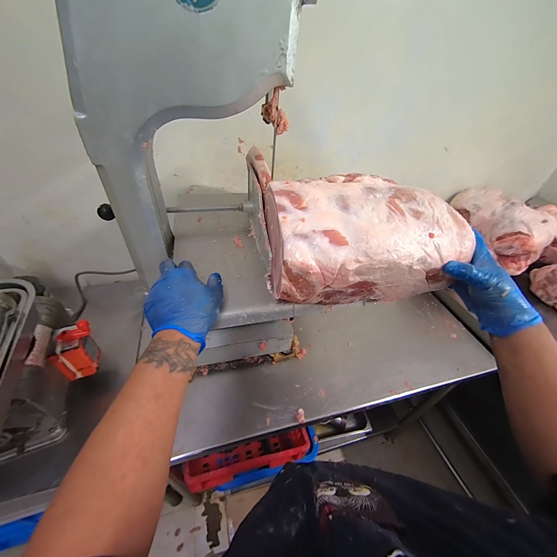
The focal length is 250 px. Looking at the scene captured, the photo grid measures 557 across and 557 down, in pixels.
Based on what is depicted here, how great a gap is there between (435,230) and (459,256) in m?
0.060

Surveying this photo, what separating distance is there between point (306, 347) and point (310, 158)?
61.9cm

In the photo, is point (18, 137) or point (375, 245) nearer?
point (375, 245)

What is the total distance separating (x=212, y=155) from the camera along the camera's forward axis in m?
0.747

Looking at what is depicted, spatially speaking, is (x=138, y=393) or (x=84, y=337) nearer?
(x=138, y=393)

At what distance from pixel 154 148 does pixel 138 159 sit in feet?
1.343

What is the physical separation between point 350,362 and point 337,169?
654 mm

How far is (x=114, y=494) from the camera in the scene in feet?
0.741

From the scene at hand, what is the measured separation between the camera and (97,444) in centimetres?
24.7

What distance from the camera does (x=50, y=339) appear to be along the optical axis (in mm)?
561

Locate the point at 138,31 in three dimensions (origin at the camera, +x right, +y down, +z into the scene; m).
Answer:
(-0.153, -0.270, 0.272)

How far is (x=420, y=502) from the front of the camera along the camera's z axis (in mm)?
255

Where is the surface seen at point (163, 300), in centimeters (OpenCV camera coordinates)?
(-15.6, 3.0, 33.9)

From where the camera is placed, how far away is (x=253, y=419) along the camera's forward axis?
0.612m

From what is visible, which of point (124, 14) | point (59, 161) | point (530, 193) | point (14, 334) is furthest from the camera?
point (530, 193)

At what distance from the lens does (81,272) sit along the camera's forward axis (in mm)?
843

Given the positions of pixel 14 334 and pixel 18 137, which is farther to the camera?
pixel 18 137

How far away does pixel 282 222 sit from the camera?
34.0 cm

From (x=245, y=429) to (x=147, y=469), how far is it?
1.269 ft

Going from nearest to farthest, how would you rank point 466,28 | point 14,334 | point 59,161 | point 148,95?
point 148,95 < point 14,334 < point 59,161 < point 466,28

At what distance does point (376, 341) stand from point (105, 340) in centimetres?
87.5

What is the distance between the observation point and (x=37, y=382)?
497mm

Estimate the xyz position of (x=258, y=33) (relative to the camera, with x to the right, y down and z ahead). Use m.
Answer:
(-0.024, -0.289, 0.294)
